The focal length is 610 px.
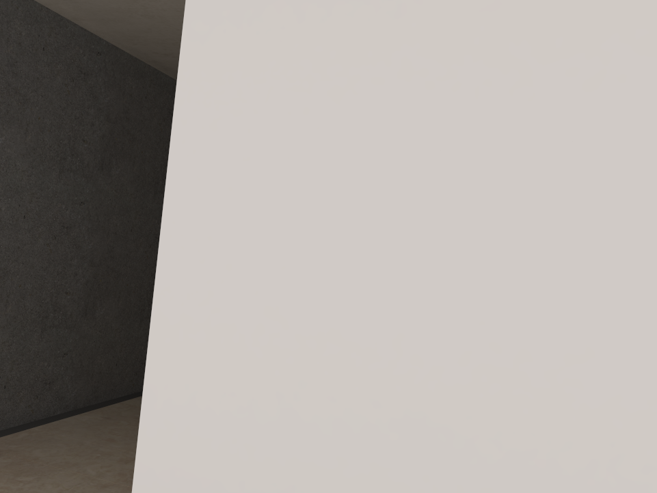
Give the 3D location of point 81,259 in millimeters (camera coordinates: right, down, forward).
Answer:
(-1648, 86, 4034)

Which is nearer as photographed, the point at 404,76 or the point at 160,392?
the point at 404,76

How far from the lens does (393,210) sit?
1.57 meters

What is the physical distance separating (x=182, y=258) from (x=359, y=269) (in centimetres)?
53

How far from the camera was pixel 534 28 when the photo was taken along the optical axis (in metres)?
1.48

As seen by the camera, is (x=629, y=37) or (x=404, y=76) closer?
(x=629, y=37)

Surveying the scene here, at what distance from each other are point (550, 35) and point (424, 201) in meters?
0.50

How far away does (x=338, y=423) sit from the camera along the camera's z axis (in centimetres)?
158

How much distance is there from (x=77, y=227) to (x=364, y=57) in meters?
2.96

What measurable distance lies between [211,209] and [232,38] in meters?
0.50

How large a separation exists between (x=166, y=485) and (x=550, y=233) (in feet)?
4.14

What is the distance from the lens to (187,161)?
1775 millimetres

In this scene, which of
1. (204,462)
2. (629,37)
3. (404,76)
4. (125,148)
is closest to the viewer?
(629,37)

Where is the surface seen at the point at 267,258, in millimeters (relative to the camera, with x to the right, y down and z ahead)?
(-168, 32, 1675)

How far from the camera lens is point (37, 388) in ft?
12.4

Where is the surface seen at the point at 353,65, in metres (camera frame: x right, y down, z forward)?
(0.07, -0.49, 1.62)

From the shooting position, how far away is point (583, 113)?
4.70 feet

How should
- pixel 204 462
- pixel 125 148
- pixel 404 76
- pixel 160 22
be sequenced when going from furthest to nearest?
1. pixel 125 148
2. pixel 160 22
3. pixel 204 462
4. pixel 404 76

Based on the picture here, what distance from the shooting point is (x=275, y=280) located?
5.46 ft

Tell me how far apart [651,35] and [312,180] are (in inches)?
34.6

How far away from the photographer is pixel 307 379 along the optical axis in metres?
1.62

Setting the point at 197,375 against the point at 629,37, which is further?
the point at 197,375

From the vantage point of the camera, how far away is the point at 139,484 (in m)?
1.77
